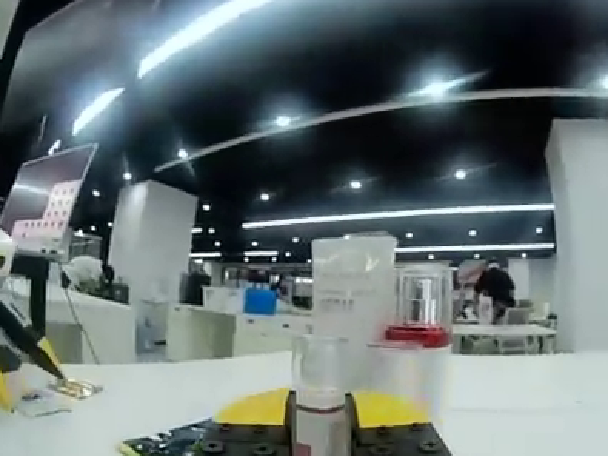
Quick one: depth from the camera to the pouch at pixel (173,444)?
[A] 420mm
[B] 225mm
B
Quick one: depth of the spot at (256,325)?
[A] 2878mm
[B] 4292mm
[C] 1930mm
A
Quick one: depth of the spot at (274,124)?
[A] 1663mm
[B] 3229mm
B
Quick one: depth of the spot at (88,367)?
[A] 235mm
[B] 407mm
B
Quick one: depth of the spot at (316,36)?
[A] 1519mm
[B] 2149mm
B
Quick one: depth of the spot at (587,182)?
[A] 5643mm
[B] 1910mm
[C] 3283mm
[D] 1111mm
B
